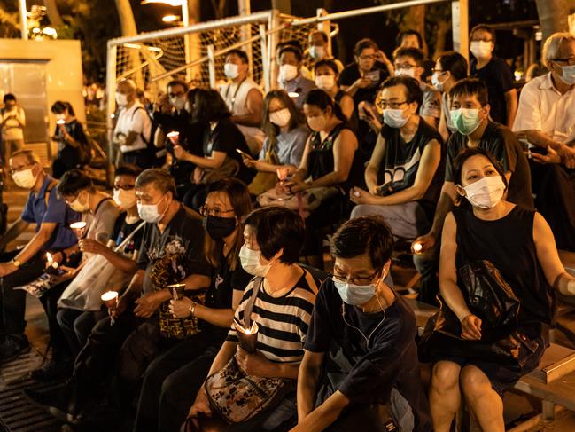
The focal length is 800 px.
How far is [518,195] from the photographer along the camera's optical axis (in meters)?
4.91

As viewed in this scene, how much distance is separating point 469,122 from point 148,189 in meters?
2.17

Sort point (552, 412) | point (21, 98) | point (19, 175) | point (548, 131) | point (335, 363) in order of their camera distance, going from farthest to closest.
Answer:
point (21, 98), point (19, 175), point (548, 131), point (552, 412), point (335, 363)

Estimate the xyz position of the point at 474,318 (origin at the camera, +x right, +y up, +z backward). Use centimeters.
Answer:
(93, -51, -400)

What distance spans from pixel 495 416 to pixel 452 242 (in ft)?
3.12

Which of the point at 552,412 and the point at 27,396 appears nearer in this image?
the point at 552,412

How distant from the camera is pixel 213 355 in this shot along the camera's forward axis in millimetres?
4711

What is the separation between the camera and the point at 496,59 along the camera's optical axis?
721 cm

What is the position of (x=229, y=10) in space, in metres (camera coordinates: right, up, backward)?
(-2.43, 8.67, -33.75)

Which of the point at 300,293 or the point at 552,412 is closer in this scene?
the point at 300,293

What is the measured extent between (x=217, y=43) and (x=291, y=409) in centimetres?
991

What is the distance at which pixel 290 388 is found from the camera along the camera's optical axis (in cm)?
398

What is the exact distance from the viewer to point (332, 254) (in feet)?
11.8

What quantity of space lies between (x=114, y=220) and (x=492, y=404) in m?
3.67

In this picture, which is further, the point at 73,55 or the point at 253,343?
the point at 73,55

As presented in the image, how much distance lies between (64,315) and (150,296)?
4.35 feet

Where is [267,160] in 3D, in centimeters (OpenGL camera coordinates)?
(-18, 50, -723)

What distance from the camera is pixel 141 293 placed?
573 centimetres

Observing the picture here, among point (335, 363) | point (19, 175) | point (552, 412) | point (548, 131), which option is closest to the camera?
point (335, 363)

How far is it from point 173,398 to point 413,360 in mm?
1581

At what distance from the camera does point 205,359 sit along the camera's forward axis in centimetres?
466

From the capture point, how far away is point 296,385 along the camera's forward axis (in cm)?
397

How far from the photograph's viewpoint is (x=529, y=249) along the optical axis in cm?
404
